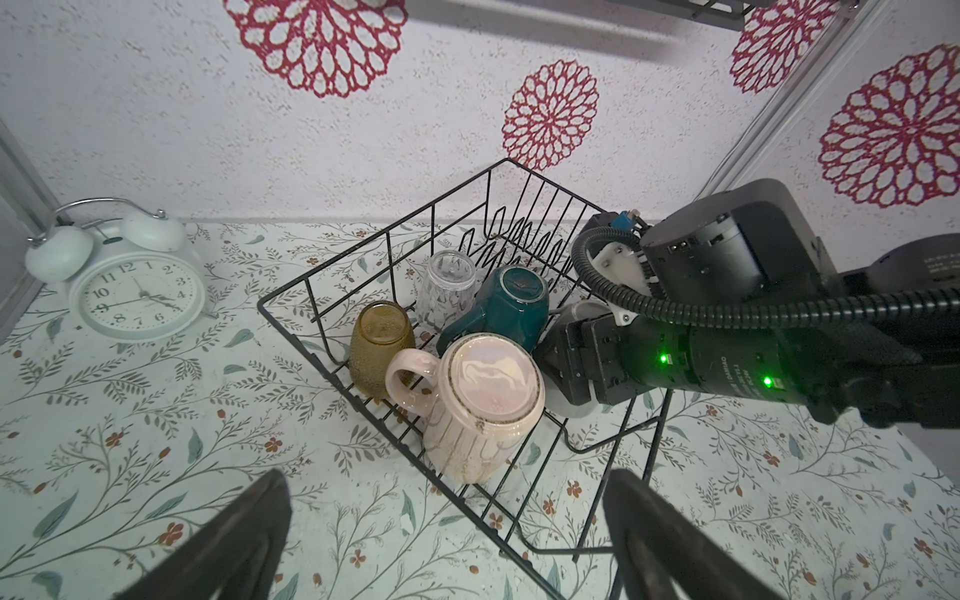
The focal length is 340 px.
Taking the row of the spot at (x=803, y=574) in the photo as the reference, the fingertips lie above it.
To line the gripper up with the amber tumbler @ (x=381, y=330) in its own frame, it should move 6.8 cm to the left and 7.5 cm down.
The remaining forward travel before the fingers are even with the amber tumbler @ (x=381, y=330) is 19.8 cm.
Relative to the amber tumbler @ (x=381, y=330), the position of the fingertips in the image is lower.
